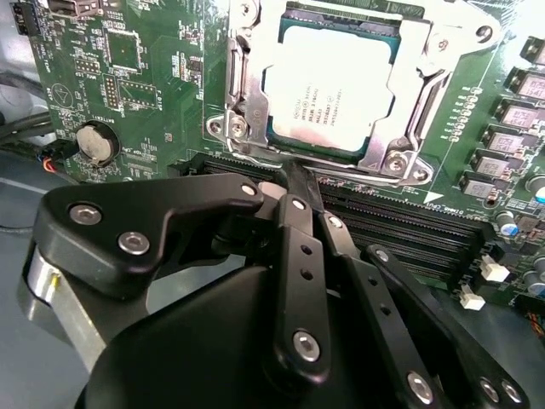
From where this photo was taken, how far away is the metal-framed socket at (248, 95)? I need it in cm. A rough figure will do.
roughly 14 centimetres

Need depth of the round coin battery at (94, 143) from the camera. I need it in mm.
roughly 176 millimetres

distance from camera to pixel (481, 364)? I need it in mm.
roughly 87 millimetres

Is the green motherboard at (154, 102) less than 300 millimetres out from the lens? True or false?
true

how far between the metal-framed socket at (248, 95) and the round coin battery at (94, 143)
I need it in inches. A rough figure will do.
roughly 4 inches

